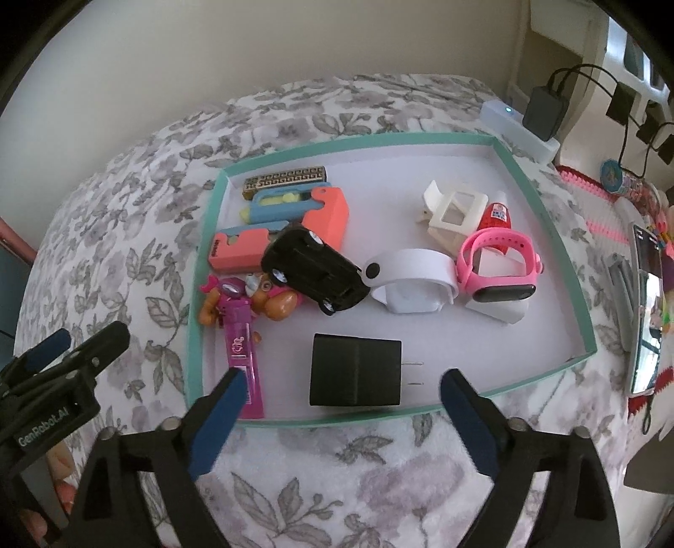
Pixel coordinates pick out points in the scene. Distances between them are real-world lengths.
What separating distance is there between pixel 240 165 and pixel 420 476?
30.5 centimetres

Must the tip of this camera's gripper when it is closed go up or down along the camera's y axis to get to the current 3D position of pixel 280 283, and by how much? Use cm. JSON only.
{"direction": "up", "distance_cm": 4.4}

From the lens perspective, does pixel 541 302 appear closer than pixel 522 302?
No

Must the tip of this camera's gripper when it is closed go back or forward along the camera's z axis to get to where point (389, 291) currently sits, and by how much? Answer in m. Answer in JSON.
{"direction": "forward", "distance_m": 0.034}

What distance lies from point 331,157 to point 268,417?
0.767 ft

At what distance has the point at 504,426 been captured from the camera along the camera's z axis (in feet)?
0.212

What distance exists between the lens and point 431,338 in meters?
0.167

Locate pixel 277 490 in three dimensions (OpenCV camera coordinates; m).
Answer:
(-0.045, 0.134, 0.140)

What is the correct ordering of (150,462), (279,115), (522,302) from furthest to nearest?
1. (279,115)
2. (522,302)
3. (150,462)

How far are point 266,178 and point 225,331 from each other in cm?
15.2

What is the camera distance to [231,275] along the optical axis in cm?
20.0

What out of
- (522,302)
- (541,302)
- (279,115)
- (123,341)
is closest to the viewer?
(123,341)

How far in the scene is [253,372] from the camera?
0.156 metres

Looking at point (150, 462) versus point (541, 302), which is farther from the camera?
point (541, 302)

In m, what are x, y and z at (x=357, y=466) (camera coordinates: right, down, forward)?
(0.011, 0.110, 0.143)

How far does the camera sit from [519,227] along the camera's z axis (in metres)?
0.190

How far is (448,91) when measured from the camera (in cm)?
29.6

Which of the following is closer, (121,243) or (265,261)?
(265,261)

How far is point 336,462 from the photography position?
0.146m

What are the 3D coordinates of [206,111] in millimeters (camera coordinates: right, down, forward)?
(-269, -369, 364)

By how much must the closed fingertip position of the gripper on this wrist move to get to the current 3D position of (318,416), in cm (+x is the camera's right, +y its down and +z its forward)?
(-1.6, 4.1, 2.7)

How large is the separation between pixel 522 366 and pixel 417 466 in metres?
0.102

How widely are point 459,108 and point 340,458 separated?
17.00 inches

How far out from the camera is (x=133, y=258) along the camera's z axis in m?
0.240

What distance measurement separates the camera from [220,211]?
218 mm

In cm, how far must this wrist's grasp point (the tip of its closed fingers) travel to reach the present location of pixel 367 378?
1.7

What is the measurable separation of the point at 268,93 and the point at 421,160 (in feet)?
1.084
